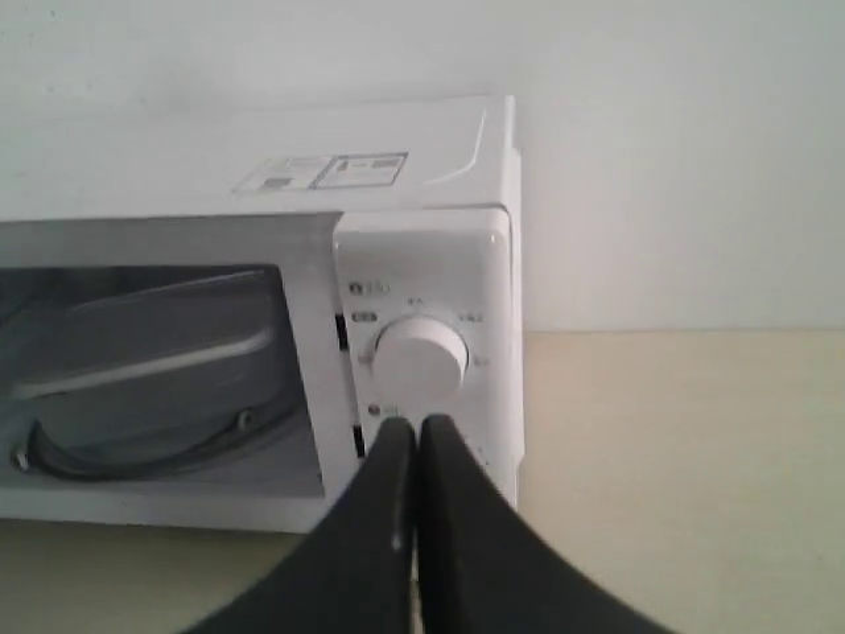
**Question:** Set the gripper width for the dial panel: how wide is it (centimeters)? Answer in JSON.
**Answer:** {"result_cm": 4.6}

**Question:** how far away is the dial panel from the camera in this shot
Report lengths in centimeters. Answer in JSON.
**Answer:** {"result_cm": 30.1}

